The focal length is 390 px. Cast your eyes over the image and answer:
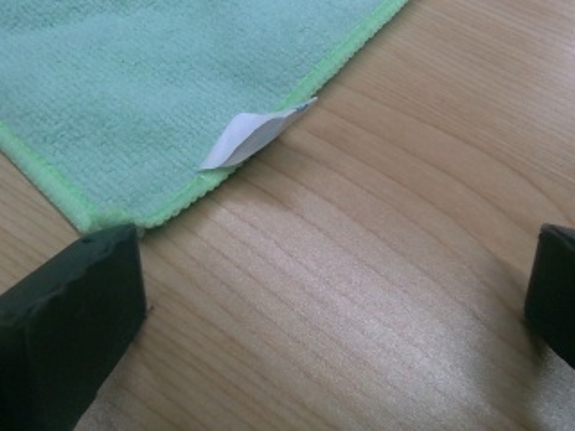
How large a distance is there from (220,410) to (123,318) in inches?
1.25

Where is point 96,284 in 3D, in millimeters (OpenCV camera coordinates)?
(-33, 12, 69)

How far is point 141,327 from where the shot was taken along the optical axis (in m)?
0.097

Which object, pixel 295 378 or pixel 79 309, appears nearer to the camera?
pixel 79 309

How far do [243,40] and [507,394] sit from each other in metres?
0.134

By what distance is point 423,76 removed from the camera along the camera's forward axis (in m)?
0.130

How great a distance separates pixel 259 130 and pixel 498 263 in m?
0.075

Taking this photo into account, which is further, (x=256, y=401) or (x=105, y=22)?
(x=105, y=22)

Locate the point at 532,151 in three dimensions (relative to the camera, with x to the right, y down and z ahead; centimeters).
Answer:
(7.5, -1.9, 11.6)

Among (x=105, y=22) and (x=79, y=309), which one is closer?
(x=79, y=309)

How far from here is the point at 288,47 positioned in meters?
0.137

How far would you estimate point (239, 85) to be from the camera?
130 mm

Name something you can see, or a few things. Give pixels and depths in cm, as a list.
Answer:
- white tag [250, 137]: 11.3 cm

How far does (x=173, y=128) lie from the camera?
12.3 centimetres

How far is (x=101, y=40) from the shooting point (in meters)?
0.141

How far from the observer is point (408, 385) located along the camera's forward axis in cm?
9.0

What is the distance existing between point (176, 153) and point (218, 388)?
68 mm

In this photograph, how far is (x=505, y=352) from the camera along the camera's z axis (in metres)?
0.092
